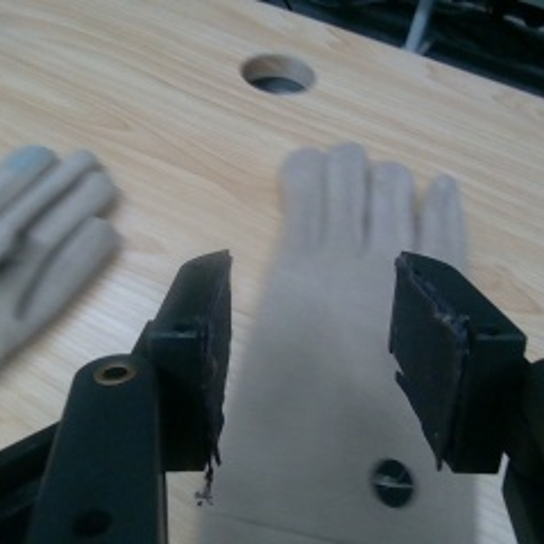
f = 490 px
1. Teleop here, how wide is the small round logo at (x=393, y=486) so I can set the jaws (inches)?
About 0.5 in across.
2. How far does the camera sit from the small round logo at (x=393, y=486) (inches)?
About 6.1 in from the camera.
